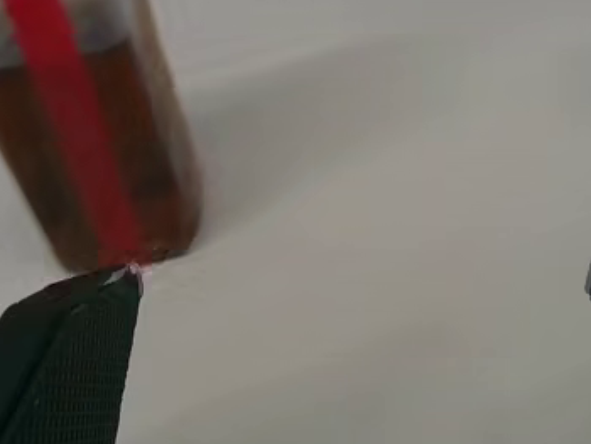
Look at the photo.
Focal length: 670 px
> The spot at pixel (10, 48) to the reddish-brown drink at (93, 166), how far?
3.5 cm
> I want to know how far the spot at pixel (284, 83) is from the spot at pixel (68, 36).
11.3 cm
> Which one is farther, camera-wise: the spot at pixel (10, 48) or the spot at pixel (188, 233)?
the spot at pixel (188, 233)
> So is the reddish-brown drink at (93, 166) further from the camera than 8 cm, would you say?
yes
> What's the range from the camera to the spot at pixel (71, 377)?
7.5 cm
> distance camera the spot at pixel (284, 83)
25.4 cm
